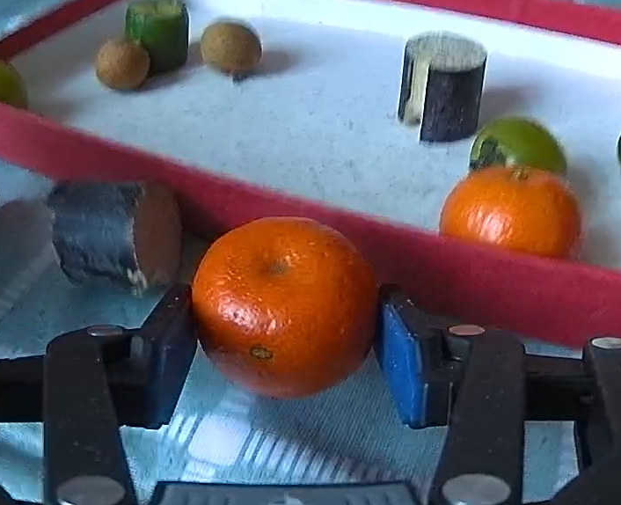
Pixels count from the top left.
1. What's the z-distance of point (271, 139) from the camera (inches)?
10.6 inches
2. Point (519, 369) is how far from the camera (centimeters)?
8.6 centimeters
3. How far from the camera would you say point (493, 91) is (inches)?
11.4 inches
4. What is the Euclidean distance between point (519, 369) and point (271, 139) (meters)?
0.198 meters
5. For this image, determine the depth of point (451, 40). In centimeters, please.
25.9 centimeters
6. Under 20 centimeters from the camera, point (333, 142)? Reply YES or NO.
NO
